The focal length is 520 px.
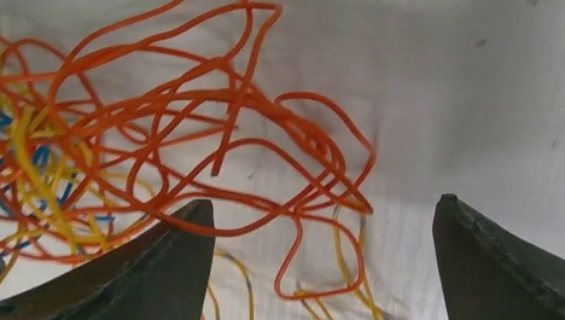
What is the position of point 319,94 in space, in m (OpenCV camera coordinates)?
(0.011, -0.021, 0.160)

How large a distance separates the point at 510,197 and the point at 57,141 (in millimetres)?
144

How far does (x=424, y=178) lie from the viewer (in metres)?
0.16

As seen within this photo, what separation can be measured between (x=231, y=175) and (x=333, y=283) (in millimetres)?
53

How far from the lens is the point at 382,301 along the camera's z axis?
181mm

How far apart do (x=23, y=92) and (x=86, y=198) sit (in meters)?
0.04

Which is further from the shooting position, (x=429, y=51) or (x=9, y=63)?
(x=9, y=63)

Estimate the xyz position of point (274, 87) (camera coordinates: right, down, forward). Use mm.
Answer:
(-3, -23, 164)

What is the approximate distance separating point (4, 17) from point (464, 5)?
0.16m

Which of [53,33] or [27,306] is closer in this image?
[27,306]

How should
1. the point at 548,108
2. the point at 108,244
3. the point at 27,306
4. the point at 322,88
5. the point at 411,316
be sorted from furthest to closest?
the point at 108,244, the point at 411,316, the point at 322,88, the point at 548,108, the point at 27,306

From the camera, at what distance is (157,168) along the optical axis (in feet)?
0.62

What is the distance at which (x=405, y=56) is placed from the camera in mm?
146

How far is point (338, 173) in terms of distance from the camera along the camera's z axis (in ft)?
0.53

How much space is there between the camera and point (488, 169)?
0.15 meters

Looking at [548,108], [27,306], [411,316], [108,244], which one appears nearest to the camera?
[27,306]

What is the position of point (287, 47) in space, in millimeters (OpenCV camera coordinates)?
(1, -35, 157)

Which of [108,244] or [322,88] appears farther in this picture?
[108,244]

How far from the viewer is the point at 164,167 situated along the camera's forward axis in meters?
0.19

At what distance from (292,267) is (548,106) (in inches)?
4.00

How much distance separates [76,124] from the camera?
7.18 inches

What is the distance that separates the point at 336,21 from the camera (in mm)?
149
